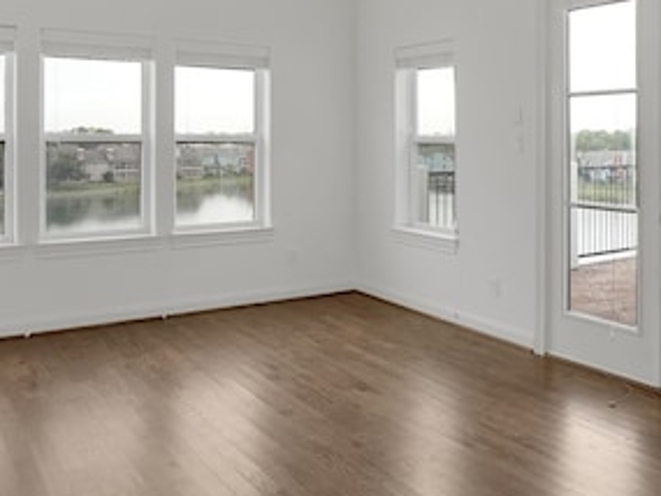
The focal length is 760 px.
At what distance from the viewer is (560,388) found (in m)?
4.42

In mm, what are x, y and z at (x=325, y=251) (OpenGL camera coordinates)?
(-22, -15, -7151)

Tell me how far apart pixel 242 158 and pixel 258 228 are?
2.06 ft

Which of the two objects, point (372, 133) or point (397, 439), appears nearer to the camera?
point (397, 439)

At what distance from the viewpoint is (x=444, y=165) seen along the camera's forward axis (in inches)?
245

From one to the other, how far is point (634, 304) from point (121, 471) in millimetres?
2884

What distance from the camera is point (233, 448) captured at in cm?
377

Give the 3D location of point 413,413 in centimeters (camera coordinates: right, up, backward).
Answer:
(45, -86, -412)

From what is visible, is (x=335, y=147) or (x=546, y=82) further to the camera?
(x=335, y=147)

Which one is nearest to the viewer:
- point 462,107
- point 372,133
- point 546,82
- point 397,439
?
point 397,439

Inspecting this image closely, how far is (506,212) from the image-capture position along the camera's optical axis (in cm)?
537

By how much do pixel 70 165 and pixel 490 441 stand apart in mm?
3960

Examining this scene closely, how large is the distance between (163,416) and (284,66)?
3542mm

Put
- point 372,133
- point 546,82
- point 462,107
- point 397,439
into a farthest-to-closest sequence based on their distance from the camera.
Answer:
point 372,133 > point 462,107 > point 546,82 > point 397,439

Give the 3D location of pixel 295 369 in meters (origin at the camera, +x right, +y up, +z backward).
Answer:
(-0.20, -0.74, -4.95)

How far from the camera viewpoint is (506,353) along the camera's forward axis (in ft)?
17.0

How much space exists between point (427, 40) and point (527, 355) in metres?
2.63

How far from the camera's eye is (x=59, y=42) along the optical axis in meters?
5.86

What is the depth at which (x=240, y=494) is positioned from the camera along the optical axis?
3293mm

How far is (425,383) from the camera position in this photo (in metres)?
4.60

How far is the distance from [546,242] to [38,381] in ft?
10.7

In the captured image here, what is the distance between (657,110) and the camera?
409 centimetres

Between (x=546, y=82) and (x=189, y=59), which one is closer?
(x=546, y=82)
